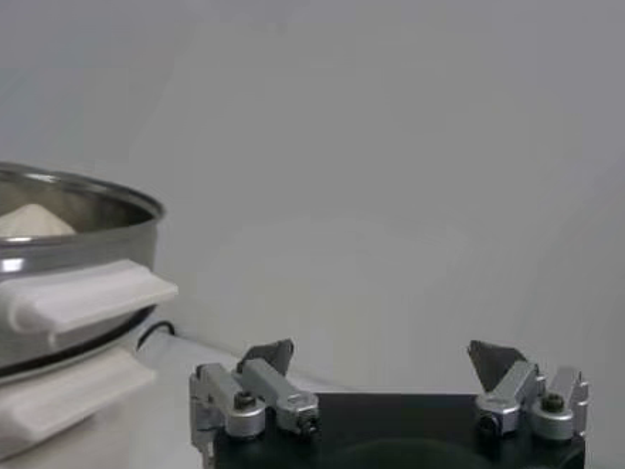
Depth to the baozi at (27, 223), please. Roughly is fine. The baozi at (27, 223) sits about 400 millimetres away.
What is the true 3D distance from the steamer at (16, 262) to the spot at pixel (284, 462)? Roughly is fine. 182 millimetres or so.
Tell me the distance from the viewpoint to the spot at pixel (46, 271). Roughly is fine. About 254 millimetres from the camera.
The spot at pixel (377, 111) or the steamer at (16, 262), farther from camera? It's the spot at pixel (377, 111).
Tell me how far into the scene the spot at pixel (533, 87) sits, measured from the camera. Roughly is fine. Roughly 450 millimetres.
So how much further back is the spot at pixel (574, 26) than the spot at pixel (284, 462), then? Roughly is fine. Estimated 301 millimetres.
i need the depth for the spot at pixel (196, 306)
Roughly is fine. Somewhere near 645 millimetres.
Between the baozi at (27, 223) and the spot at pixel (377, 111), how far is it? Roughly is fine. They're about 352 millimetres apart.
